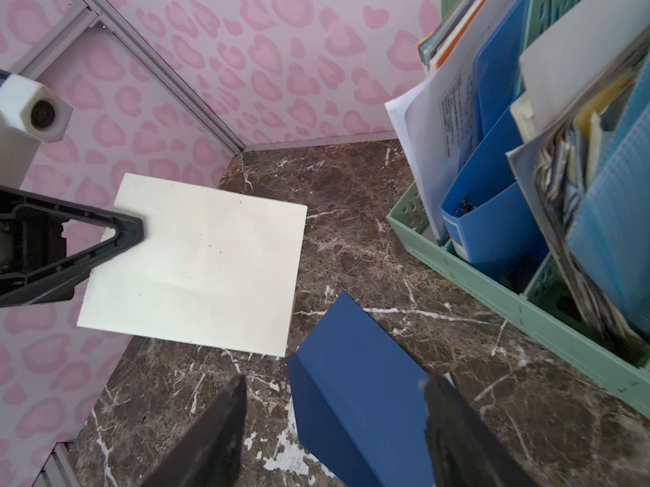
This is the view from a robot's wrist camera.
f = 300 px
the paper at (202, 285) lateral offset from jaws (cm):
8.9 left
end effector approach distance the paper at (202, 285) (cm):
9.7
